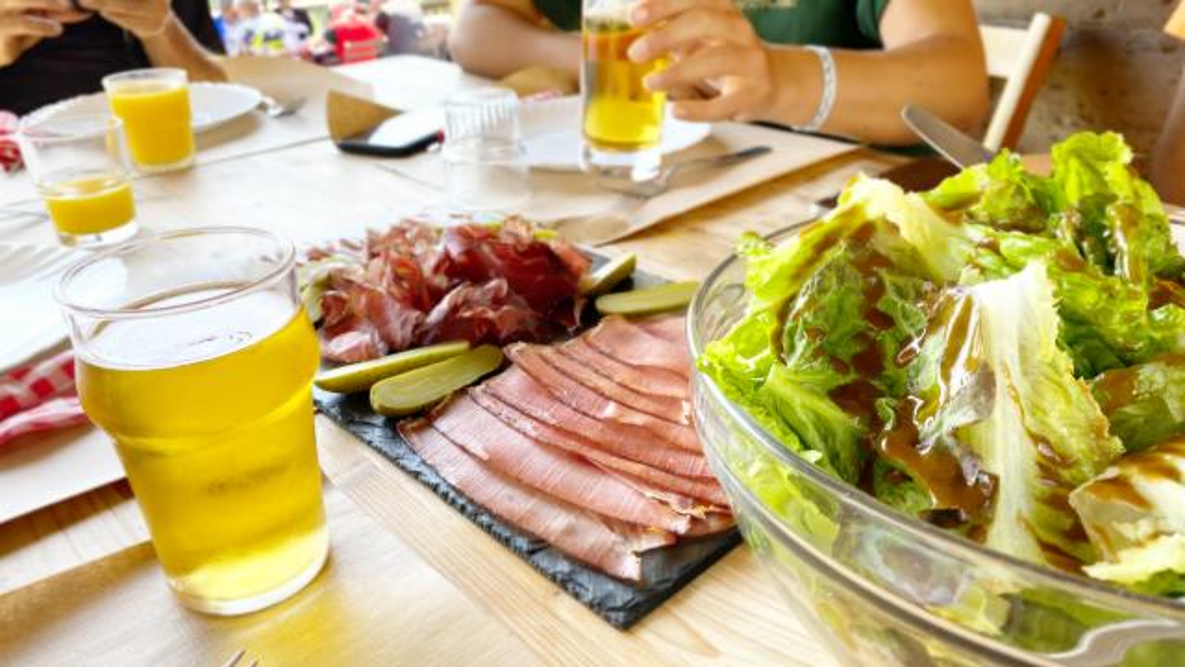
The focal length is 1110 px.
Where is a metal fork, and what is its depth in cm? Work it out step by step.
Position in the image: (676, 169)
Endpoints: (597, 186), (773, 149)
Size in the image = sqrt((773 - 597)^2 + (186 - 149)^2) = 180 px
Real size: about 13.3 cm
Depth = focal length * real size / size in the image = 1110 * 13.3 / 180 = 82.0 cm
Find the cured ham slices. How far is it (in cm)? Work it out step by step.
Position in the image: (584, 443)
Endpoints: (406, 421), (706, 465)
Size in the image = sqrt((706 - 406)^2 + (465 - 421)^2) = 303 px
Real size: about 14.0 cm
Depth = focal length * real size / size in the image = 1110 * 14.0 / 303 = 51.3 cm
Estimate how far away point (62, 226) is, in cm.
75.3
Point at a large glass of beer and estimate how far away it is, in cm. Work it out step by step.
Position in the image: (206, 406)
Endpoints: (162, 236), (261, 606)
Size in the image = sqrt((261 - 162)^2 + (606 - 236)^2) = 383 px
Real size: about 14.5 cm
Depth = focal length * real size / size in the image = 1110 * 14.5 / 383 = 42.0 cm
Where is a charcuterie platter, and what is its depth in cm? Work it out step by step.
Position in the image: (526, 399)
Endpoints: (330, 247), (715, 558)
Size in the image = sqrt((715 - 330)^2 + (558 - 247)^2) = 495 px
Real size: about 24.5 cm
Depth = focal length * real size / size in the image = 1110 * 24.5 / 495 = 54.9 cm
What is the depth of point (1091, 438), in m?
0.351
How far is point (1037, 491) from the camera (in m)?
0.340
